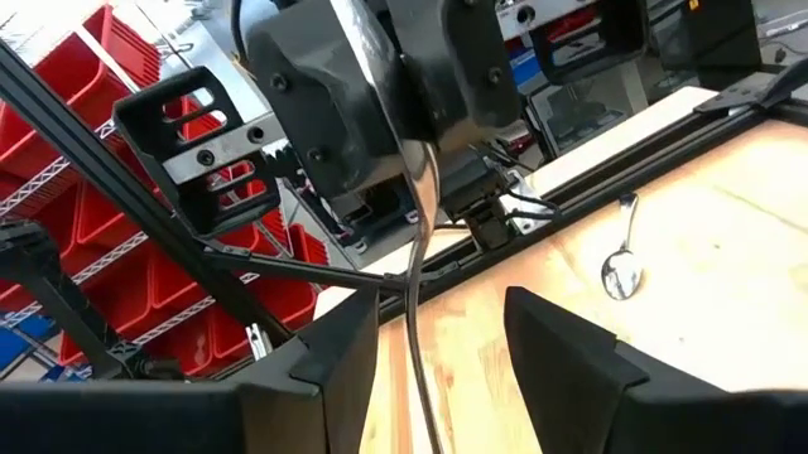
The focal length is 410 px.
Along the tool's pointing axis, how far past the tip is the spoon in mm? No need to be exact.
296 mm
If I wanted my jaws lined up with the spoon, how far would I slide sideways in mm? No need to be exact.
221 mm to the right
